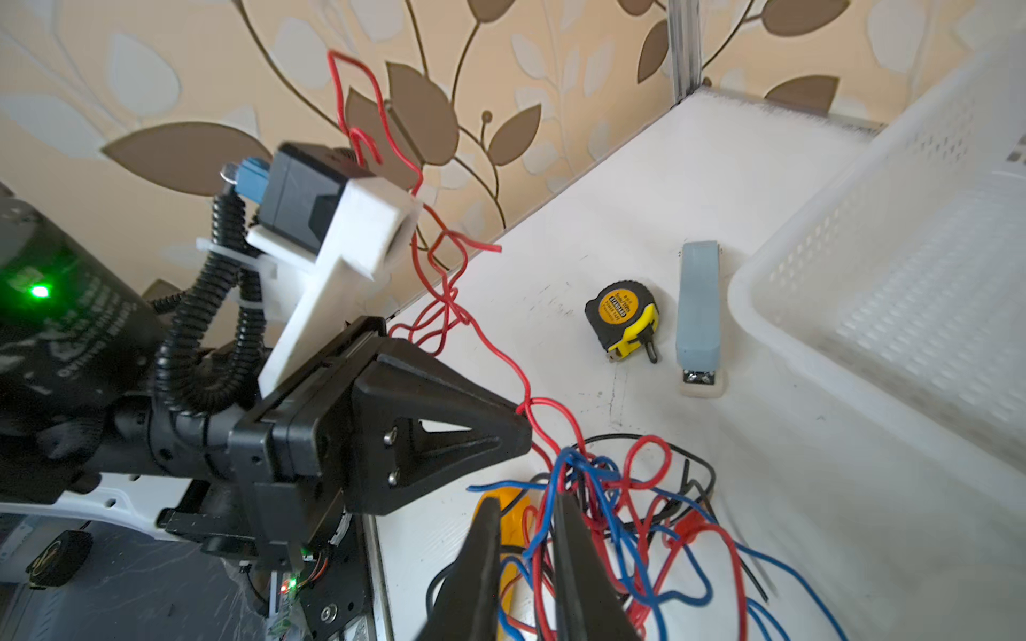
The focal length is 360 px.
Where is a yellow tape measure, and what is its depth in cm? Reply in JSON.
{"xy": [621, 312], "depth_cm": 36.9}
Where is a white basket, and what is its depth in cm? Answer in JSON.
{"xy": [881, 292], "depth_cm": 31.4}
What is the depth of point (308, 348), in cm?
15.0
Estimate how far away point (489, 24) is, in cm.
48.1
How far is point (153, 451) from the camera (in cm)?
14.9
